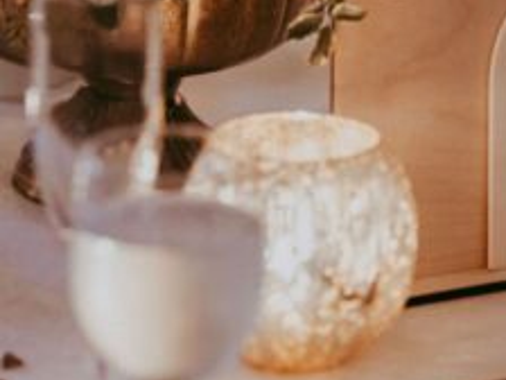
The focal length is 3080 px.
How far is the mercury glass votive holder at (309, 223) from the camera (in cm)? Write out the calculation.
Opposite edges: (302, 111), (302, 373)
Real size ≈ 9.1 cm
Size in pixels = 373 - 111 = 262 px
Depth = focal length * real size / size in pixels = 3080 * 9.1 / 262 = 107.0 cm
